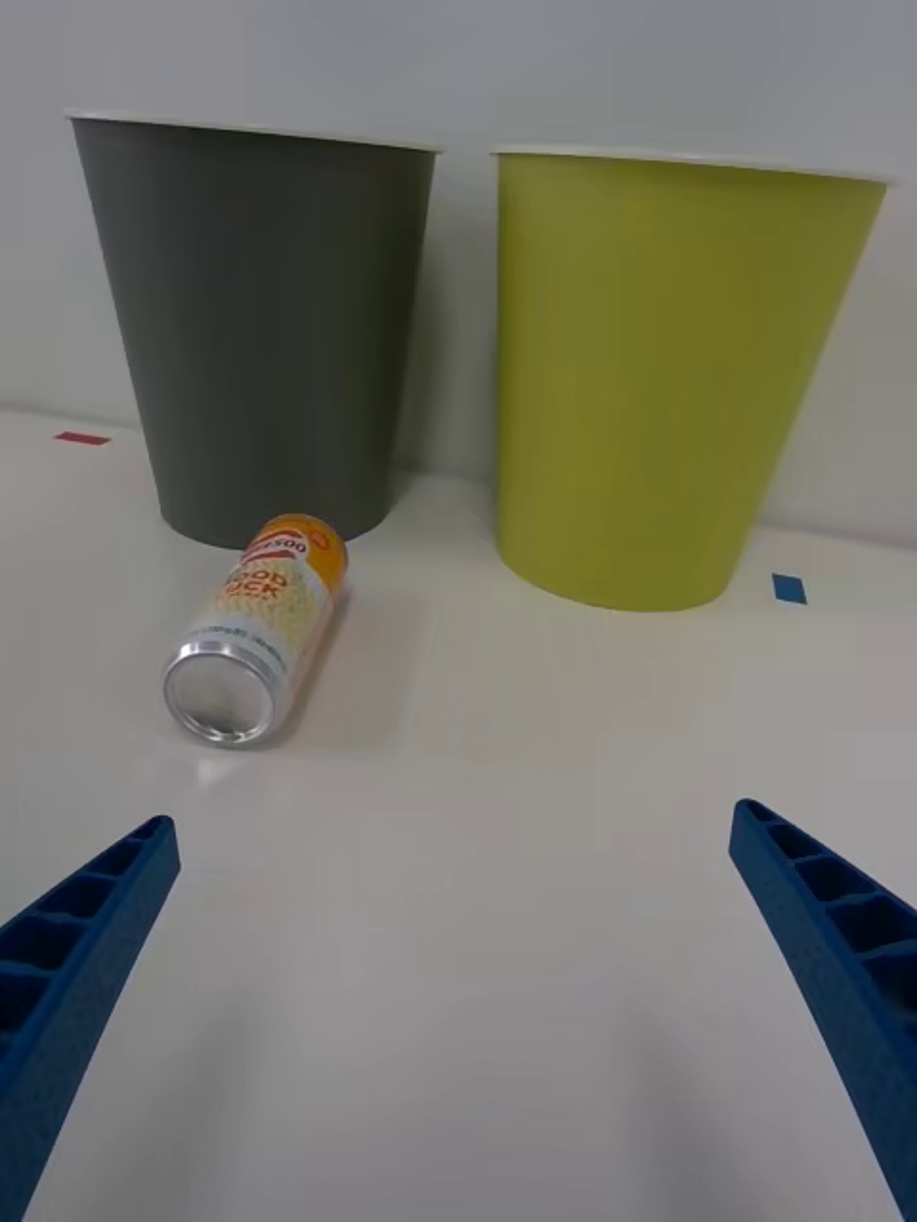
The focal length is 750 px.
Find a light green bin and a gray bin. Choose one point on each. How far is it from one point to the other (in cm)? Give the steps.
Light green bin: pixel (650, 363), depth ≈ 36.0 cm
Gray bin: pixel (266, 325), depth ≈ 39.3 cm
Offset across the image ≈ 19.6 cm
Depth offset = 39.3 − 36.0 = 3.3 cm
Distance = √(offset across the image² + depth offset²) = √(19.6² + 3.3²) = 19.9 cm
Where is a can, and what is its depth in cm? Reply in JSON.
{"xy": [253, 652], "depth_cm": 29.6}
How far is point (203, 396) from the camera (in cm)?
41.7
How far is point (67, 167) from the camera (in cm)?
54.0
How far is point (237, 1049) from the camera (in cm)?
21.0
